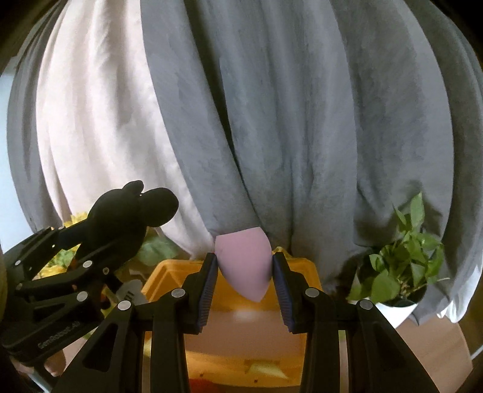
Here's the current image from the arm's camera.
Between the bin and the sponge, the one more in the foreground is the sponge.
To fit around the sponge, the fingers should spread 3.2 centimetres.
